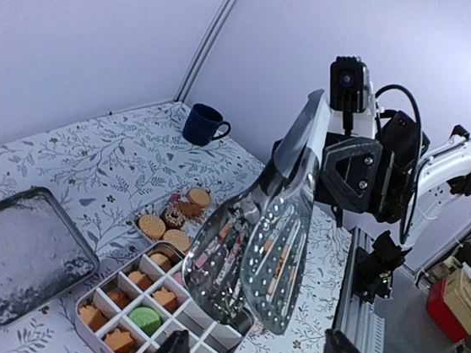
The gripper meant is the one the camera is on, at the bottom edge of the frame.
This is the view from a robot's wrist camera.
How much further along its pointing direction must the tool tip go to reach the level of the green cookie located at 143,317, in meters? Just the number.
0.160
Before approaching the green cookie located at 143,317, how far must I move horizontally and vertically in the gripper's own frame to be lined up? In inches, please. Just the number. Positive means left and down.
[5.5, 7.1]
